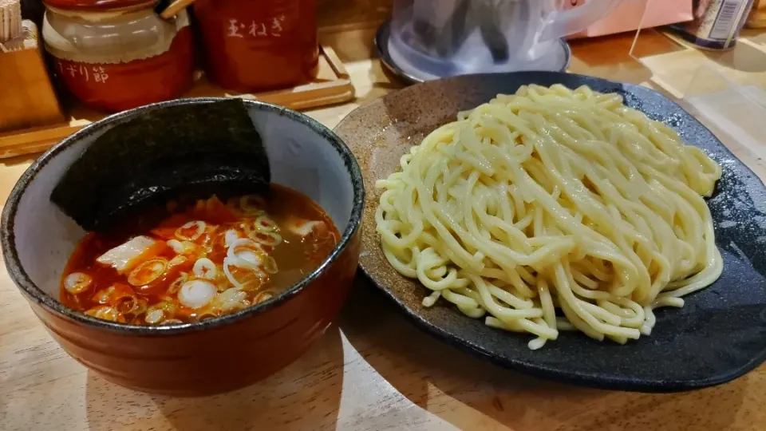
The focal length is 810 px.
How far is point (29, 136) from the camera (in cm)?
44.5
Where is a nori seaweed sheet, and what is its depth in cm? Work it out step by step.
Pixel: (163, 164)
Endpoints: (50, 198), (259, 136)
Apparent size = √((259 - 50)² + (198 - 136)²) = 218 px
Actual size ≈ 9.5 cm
Distance from the camera = focal length · actual size / apparent size = 810 · 9.5 / 218 = 35.3 cm
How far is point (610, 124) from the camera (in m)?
0.416
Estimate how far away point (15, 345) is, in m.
0.343
